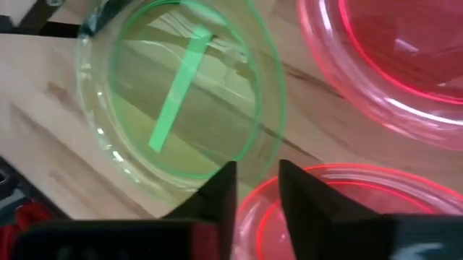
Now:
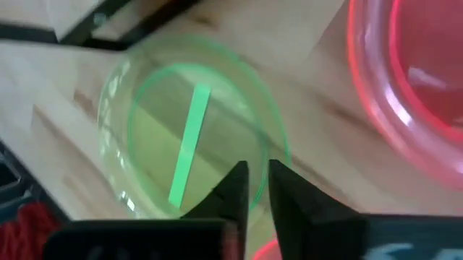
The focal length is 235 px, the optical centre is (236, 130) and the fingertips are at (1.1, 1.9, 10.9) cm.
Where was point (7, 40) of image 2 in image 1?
out of view
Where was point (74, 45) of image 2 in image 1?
[35, 33]
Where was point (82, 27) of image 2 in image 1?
[38, 10]
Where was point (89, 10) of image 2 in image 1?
out of view
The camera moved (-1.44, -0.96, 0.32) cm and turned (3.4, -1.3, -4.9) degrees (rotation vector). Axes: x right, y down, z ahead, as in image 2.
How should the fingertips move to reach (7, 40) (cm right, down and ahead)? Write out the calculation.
In image 1: out of view, so can't triangulate
Depth ~ 12.3 cm
Right of the camera = (x - centre x) * depth / focal length = (7 - 236) * 12.3 / 235 = -12.0 cm
Down from the camera = (y - centre y) * depth / focal length = (40 - 130) * 12.3 / 235 = -4.7 cm
Offset = (right, down, depth) - fingertips = (-12.0, -4.7, 12.3) - (1.1, 1.9, 10.9) = (-13.1, -6.6, 1.4) cm
Would the fingertips close on that exact spot? no
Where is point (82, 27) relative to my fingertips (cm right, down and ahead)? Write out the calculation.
In image 1: (38, 10)
Lens distortion: small
Without the rotation = (38, 10) rotated by (-3.4, 1.3, 4.9) degrees = (62, 14)
Shift in x = 62 - 82 = -20 px
Pixels from centre = 62 - 236 = -174 px
Depth = (focal length * move right - pixels from centre * move ahead) / shift = (235 * (-1.44) - (-174) * 0.32) / (-20) = (-338.4 - (-55.68)) / (-20) = -282.72 / (-20) = 14.1 cm
Right of the camera ~ -9.4 cm
Down from the camera ~ -6.3 cm
Offset = (right, down, depth) - fingertips = (-9.4, -6.3, 14.1) - (1.1, 1.9, 10.9) = (-10.5, -8.2, 3.2) cm
Would the fingertips close on that exact spot? no
